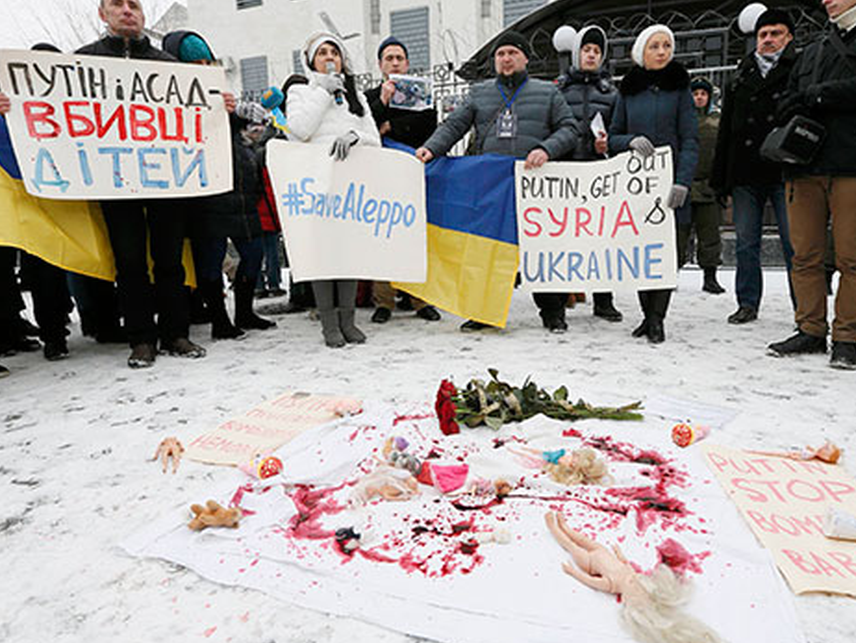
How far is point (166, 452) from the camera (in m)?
2.17
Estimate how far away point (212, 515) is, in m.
1.65
